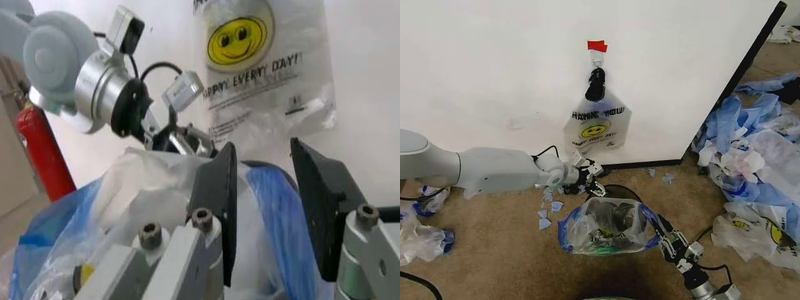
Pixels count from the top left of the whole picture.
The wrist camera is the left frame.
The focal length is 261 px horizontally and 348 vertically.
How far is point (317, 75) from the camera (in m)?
0.494
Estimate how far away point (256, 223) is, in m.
0.170
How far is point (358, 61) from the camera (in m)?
0.463
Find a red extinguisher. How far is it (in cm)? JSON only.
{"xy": [43, 151], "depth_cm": 91.1}
